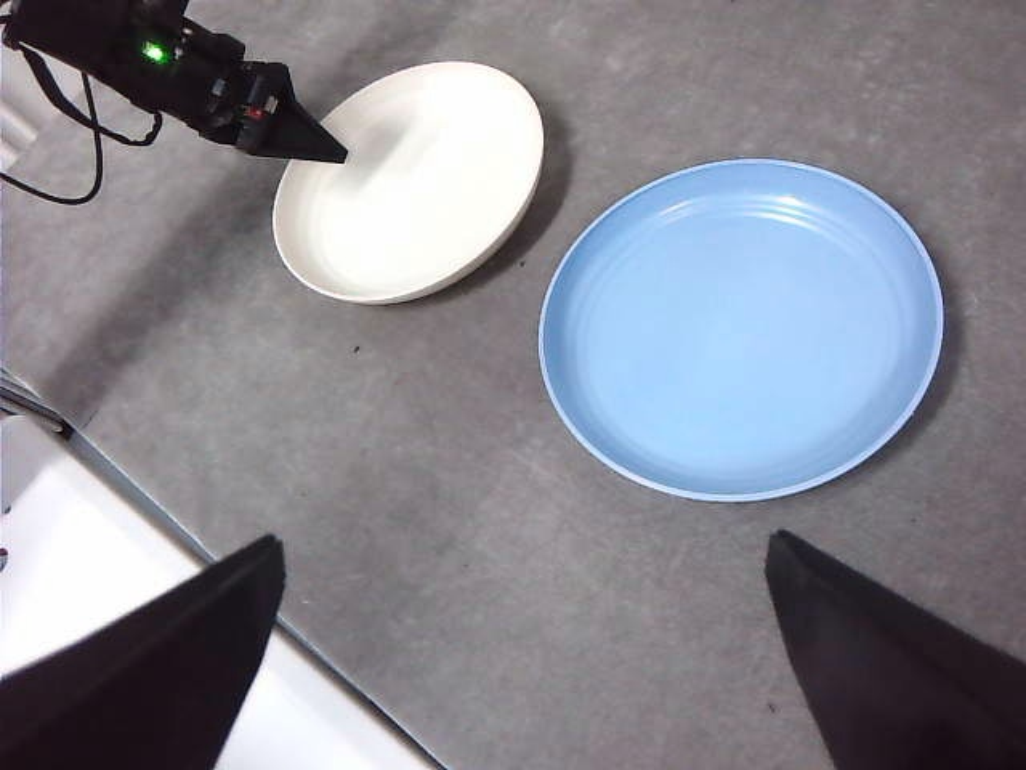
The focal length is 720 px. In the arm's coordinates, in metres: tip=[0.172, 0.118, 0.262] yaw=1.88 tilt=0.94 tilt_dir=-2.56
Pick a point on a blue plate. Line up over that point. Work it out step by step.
Blue plate: pixel (739, 337)
Spot straight below the gripper: (712, 711)
Error right in the picture ≈ 0.038 m
Error up in the picture ≈ 0.181 m
Picture right, in the arm's axes = (cos(yaw), sin(yaw)) = (cos(1.88), sin(1.88)) = (-0.304, 0.953)
Picture up, in the arm's axes = (-sin(yaw), cos(yaw)) = (-0.953, -0.304)
Move = error right · picture right + error up · picture up = 0.038 · (-0.304, 0.953) + 0.181 · (-0.953, -0.304) = (-0.184, -0.019) m
New position = tip + move = (0.172, 0.118) + (-0.184, -0.019) = (-0.012, 0.099) m
Length of the move = √((-0.184)² + (-0.019)²) = 0.185 m
Lined up already (within 0.02 m)? 0.185 ≥ 0.02, so no
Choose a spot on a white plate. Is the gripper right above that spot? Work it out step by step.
White plate: pixel (379, 228)
Spot straight below the gripper: (712, 711)
Error right in the picture ≈ -0.188 m
Error up in the picture ≈ 0.311 m
Picture right, in the arm's axes = (cos(yaw), sin(yaw)) = (cos(1.88), sin(1.88)) = (-0.304, 0.953)
Picture up, in the arm's axes = (-sin(yaw), cos(yaw)) = (-0.953, -0.304)
Move = error right · picture right + error up · picture up = -0.188 · (-0.304, 0.953) + 0.311 · (-0.953, -0.304) = (-0.239, -0.274) m
New position = tip + move = (0.172, 0.118) + (-0.239, -0.274) = (-0.067, -0.156) m
Length of the move = √((-0.239)² + (-0.274)²) = 0.364 m
Lined up (within 0.02 m)? 0.364 ≥ 0.02, so no
